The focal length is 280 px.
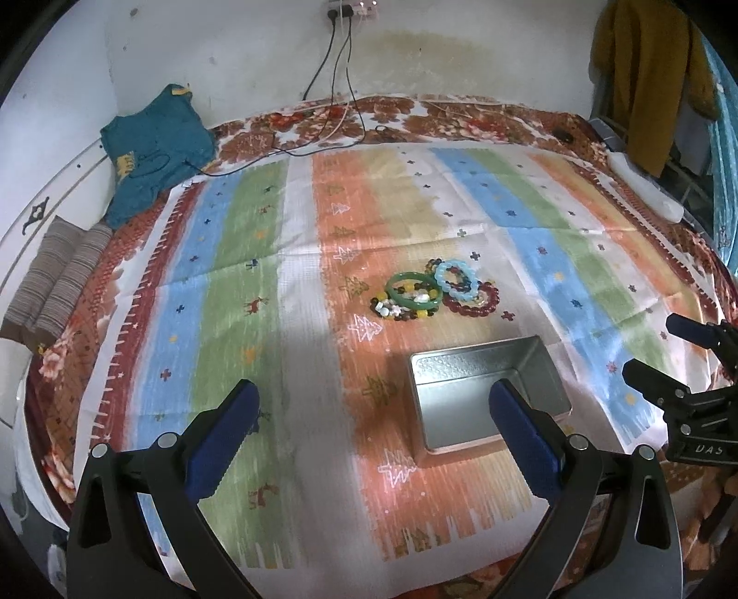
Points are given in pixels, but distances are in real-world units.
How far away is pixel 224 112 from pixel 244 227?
2.437ft

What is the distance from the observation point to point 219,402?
274mm

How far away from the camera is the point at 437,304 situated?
13.98 inches

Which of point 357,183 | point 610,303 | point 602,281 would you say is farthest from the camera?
point 357,183

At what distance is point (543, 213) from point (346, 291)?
1.506 feet

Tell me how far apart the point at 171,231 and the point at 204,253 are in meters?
0.163

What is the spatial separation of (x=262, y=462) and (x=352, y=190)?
49.9 centimetres

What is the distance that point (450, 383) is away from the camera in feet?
0.956

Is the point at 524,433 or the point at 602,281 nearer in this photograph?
the point at 524,433

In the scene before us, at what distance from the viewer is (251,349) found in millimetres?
318

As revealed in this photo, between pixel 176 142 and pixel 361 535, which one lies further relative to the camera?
pixel 176 142

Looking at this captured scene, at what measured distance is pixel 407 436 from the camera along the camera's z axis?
257mm

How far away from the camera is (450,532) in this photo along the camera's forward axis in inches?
7.30

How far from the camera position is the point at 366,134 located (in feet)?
2.432

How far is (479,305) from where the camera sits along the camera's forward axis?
1.197 feet

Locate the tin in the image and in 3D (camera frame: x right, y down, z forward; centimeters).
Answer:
(455, 404), at (8.5, 10.5, 27.7)

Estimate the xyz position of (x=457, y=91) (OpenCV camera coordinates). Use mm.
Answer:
(330, -840, 853)

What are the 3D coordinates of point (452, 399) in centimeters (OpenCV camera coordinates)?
(8.2, 10.1, 28.0)
